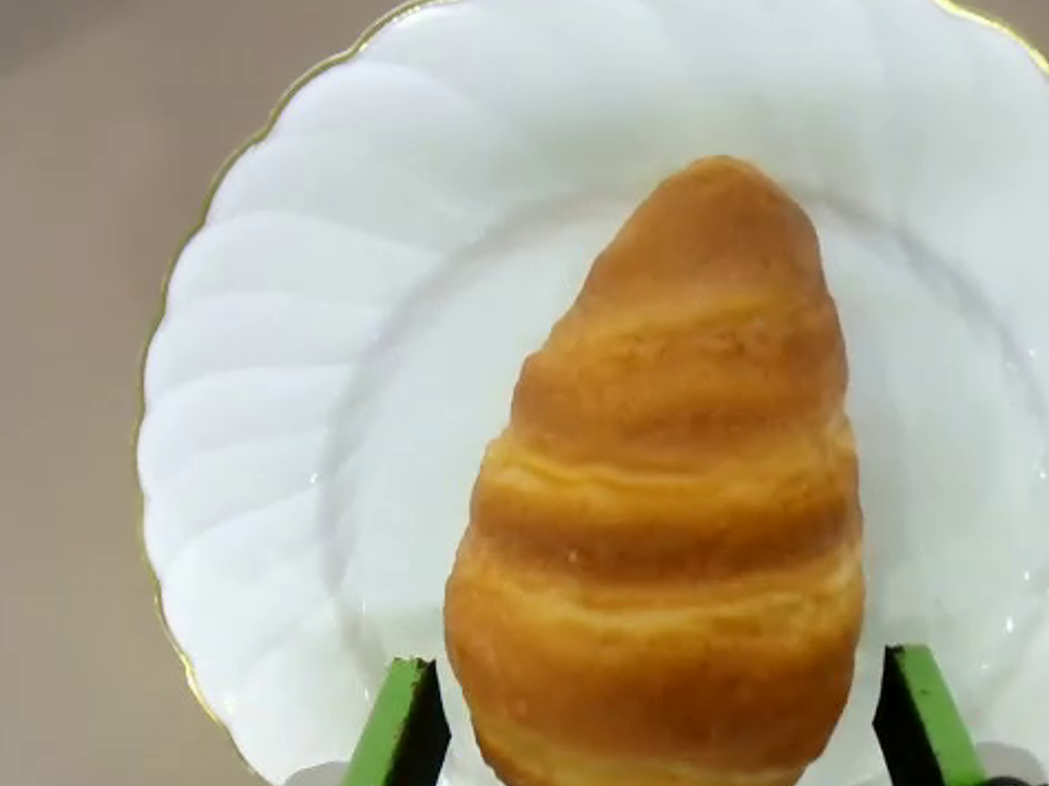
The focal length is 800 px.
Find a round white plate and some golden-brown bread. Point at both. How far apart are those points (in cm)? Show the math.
Round white plate: pixel (397, 240), depth ~ 12.6 cm
Golden-brown bread: pixel (653, 594), depth ~ 10.8 cm
Difference across the image ~ 6.9 cm
Depth difference = 12.6 - 10.8 = 1.8 cm
Straight-line distance = sqrt(difference across the image**2 + depth difference**2) = sqrt(6.9**2 + 1.8**2) = 7.1 cm
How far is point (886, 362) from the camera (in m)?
0.13
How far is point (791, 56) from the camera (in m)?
0.11
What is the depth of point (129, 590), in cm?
16.6
